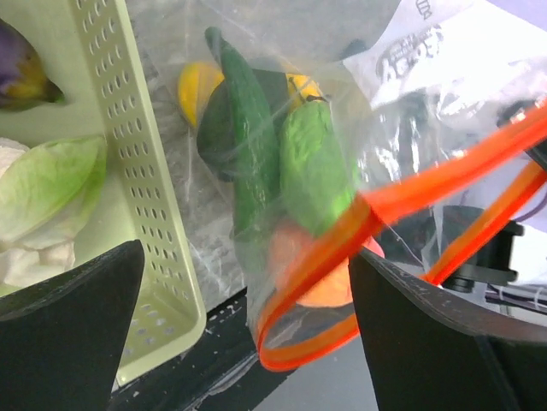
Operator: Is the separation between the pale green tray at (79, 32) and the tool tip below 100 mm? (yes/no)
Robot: no
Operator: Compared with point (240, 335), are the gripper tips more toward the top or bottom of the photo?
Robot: top
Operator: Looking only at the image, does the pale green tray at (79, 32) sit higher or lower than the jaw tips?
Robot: higher
